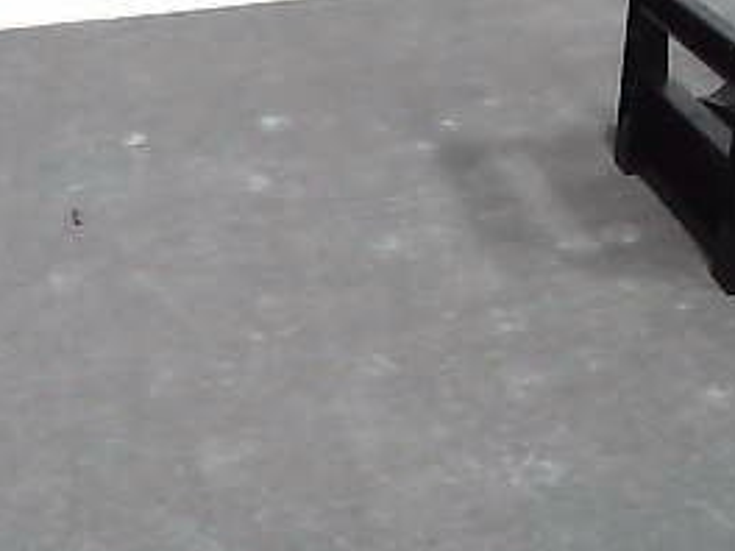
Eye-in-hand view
### Seen from the camera, which is farther off, the point at column 112, row 310 or the point at column 249, row 4?
A) the point at column 249, row 4
B) the point at column 112, row 310
A

### For the log: distance between the point at column 32, row 326 and the point at column 277, row 457?
A) 122 mm
B) 218 mm
A

### The point at column 40, row 438 vs the point at column 388, row 6, which is nearer the lens?
A) the point at column 388, row 6
B) the point at column 40, row 438
B

### Check which of the point at column 32, row 326 and the point at column 277, row 457 is farther from the camera.
A) the point at column 277, row 457
B) the point at column 32, row 326
B

